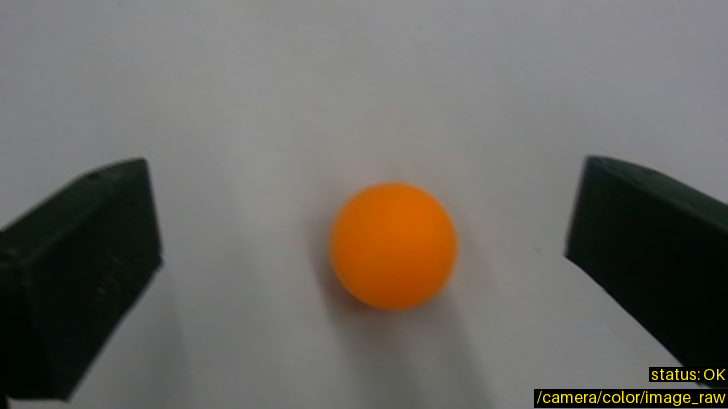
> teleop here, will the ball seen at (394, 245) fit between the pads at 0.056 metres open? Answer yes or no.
Yes.
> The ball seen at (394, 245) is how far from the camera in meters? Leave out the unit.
0.122
